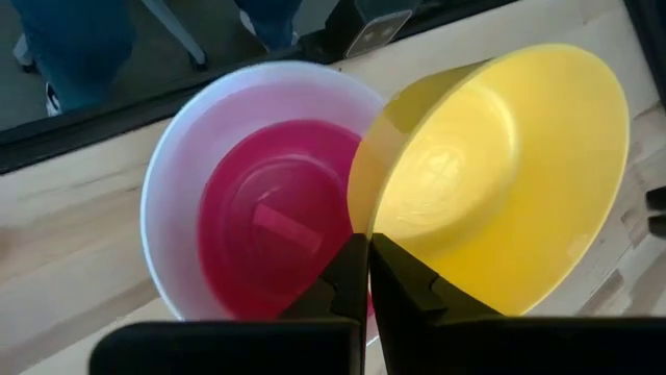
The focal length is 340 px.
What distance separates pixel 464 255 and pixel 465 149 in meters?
0.050

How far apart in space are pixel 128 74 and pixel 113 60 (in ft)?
1.405

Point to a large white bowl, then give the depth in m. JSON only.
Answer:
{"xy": [171, 178], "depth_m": 0.161}

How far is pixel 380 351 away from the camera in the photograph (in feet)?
0.825

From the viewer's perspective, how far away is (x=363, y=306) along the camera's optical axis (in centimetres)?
6.3

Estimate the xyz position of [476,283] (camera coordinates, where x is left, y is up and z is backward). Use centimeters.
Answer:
(-6.2, -4.3, -15.4)

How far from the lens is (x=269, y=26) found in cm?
71.4

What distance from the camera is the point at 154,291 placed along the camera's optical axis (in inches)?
7.76

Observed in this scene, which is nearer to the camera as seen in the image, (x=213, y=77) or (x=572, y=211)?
(x=572, y=211)

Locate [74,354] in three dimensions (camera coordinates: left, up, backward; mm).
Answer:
(141, -88, -179)

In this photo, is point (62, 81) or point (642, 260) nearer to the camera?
point (642, 260)

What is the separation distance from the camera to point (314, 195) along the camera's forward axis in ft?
0.750

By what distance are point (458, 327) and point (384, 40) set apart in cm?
25.2

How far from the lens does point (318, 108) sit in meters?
0.197

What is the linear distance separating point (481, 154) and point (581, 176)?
0.043 meters

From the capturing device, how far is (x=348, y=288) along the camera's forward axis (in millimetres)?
69

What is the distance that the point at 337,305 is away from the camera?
6.2 cm

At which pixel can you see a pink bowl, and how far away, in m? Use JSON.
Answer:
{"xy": [270, 218], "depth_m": 0.217}

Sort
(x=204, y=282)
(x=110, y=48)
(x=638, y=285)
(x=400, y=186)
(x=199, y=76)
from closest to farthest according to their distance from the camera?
(x=400, y=186) → (x=204, y=282) → (x=199, y=76) → (x=638, y=285) → (x=110, y=48)

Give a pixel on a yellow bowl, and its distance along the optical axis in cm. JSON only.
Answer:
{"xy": [500, 178], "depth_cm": 16.2}
